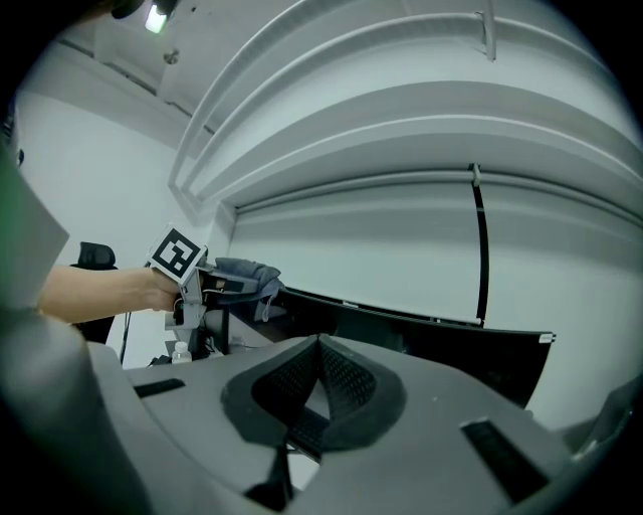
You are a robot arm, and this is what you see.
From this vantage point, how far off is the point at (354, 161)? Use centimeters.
60.7

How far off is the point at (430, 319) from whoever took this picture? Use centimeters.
46.0

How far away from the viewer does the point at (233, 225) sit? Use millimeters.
1321

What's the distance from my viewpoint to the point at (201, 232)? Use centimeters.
132.5

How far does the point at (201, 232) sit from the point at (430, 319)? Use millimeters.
1920

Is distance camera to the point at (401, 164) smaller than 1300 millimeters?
Yes.

